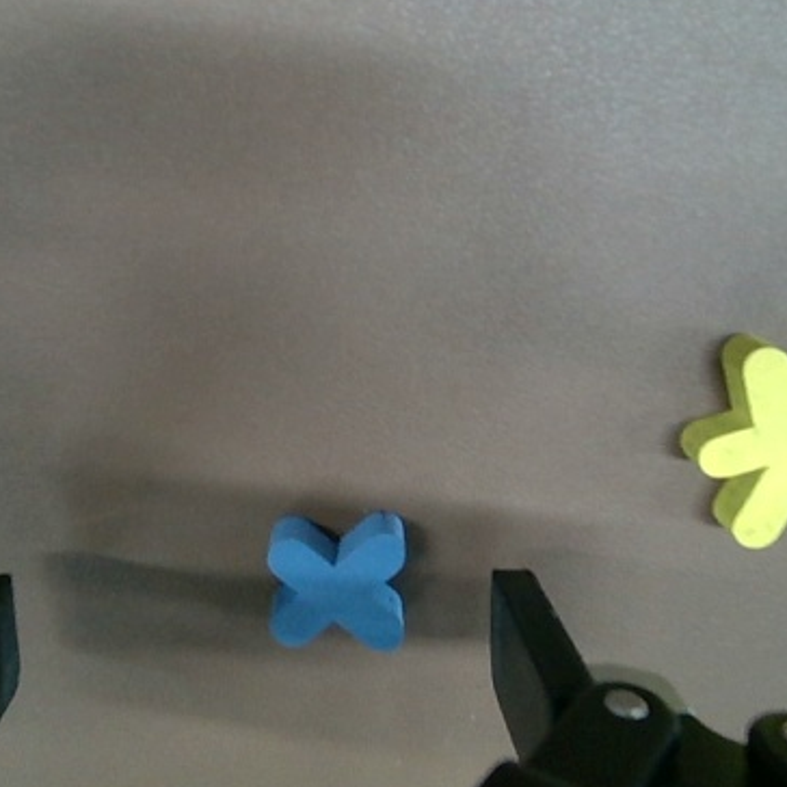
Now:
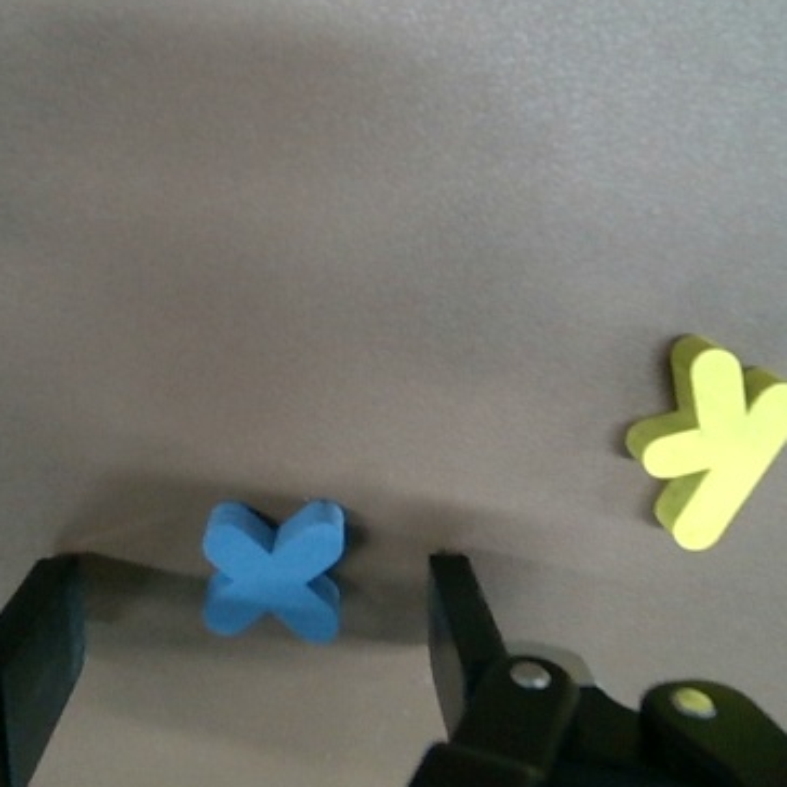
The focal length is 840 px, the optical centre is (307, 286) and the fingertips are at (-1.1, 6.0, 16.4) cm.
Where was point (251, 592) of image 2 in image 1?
[316, 604]
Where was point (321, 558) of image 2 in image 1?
[383, 569]
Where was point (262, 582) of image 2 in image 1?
[327, 594]
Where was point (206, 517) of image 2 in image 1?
[269, 532]
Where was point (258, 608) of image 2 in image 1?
[324, 620]
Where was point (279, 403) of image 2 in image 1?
[336, 418]
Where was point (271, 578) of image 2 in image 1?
[335, 590]
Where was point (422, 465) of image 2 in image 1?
[478, 474]
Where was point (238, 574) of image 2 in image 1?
[303, 586]
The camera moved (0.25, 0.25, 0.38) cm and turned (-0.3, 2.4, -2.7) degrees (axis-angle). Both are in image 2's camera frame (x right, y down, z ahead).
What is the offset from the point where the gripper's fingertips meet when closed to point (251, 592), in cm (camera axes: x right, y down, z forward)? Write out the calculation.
Same point in image 1: (316, 604)
Lens distortion: small
Corrected for the turn = (316, 604) rotated by (0.3, -2.4, 2.7) degrees = (266, 598)
Shift in x = 266 - 251 = 15 px
Pixels from centre = 266 - 307 = -41 px
Depth = (focal length * move right - pixels from centre * move ahead) / shift = (840 * 0.25 - (-41) * 0.38) / 15 = (210 - (-15.58)) / 15 = 225.58 / 15 = 15.0 cm
Right of the camera = (x - centre x) * depth / focal length = (251 - 307) * 15.0 / 840 = -1.0 cm
Down from the camera = (y - centre y) * depth / focal length = (592 - 286) * 15.0 / 840 = 5.5 cm
Offset = (right, down, depth) - fingertips = (-1.0, 5.5, 15.0) - (-1.1, 6.0, 16.4) = (0.1, -0.5, -1.4) cm
Would the fingertips close on that exact spot? yes
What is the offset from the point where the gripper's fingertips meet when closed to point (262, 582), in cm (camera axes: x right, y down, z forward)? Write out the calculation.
Same point in image 1: (327, 594)
Lens distortion: small
Corrected for the turn = (327, 594) rotated by (0.3, -2.4, 2.7) degrees = (277, 589)
Shift in x = 277 - 262 = 15 px
Pixels from centre = 277 - 307 = -30 px
Depth = (focal length * move right - pixels from centre * move ahead) / shift = (840 * 0.25 - (-30) * 0.38) / 15 = (210 - (-11.4)) / 15 = 221.4 / 15 = 14.8 cm
Right of the camera = (x - centre x) * depth / focal length = (262 - 307) * 14.8 / 840 = -0.8 cm
Down from the camera = (y - centre y) * depth / focal length = (582 - 286) * 14.8 / 840 = 5.2 cm
Offset = (right, down, depth) - fingertips = (-0.8, 5.2, 14.8) - (-1.1, 6.0, 16.4) = (0.3, -0.8, -1.6) cm
Would the fingertips close on that exact spot? yes
